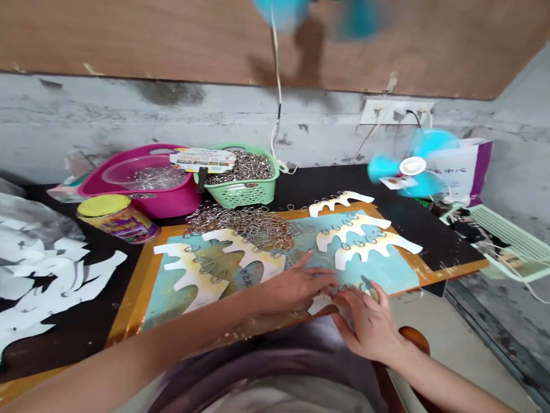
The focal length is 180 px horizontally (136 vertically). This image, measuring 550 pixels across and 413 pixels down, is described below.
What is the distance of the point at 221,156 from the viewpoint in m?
0.551

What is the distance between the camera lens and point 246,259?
390mm

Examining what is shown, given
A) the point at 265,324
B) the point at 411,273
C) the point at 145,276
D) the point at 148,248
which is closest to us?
the point at 265,324

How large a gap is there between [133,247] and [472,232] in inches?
35.32

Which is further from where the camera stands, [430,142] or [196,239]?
[430,142]

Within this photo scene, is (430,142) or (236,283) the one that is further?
(430,142)

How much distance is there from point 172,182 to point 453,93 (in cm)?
93.5

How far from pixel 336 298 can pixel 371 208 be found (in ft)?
1.105

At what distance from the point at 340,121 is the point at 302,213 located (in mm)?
412

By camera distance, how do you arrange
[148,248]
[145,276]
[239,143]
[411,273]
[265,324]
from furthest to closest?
1. [239,143]
2. [148,248]
3. [145,276]
4. [411,273]
5. [265,324]

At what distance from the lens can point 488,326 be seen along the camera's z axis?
2.252ft

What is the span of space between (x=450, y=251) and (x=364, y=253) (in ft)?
0.737

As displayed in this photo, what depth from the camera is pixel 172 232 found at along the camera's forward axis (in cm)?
47.8

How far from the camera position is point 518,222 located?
20.85 inches

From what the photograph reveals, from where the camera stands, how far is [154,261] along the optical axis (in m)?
0.419

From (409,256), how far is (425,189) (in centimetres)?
41.5

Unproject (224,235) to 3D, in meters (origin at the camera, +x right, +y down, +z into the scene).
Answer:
(-0.108, 0.087, 0.437)

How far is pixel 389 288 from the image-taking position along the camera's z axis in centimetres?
31.3

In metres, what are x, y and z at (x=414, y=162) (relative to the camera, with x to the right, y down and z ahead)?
(0.379, -0.159, 0.422)

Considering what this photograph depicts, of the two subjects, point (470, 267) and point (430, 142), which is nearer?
point (470, 267)

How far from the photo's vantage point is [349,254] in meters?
0.374

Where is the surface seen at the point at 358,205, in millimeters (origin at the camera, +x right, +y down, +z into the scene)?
(256, -3, 506)

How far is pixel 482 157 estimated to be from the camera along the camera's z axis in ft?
1.609
